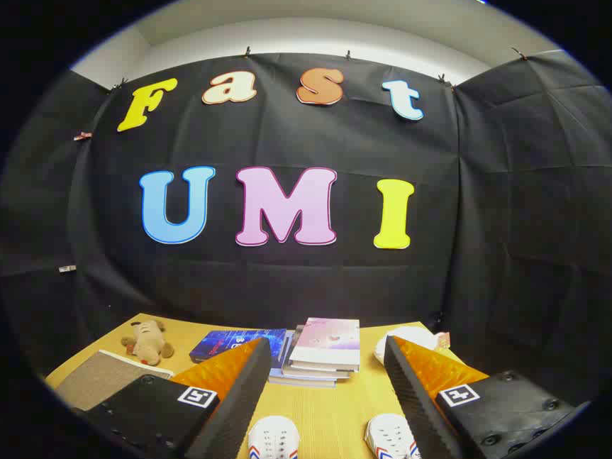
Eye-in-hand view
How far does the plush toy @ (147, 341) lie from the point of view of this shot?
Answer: 48.4 cm.
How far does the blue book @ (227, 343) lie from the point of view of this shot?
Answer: 55.0 cm.
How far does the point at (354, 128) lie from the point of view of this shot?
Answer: 85.5 cm.
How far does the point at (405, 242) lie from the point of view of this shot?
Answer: 88.4 cm.
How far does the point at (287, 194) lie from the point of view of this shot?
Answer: 83.9 cm.
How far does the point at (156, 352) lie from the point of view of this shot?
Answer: 47.2 cm.
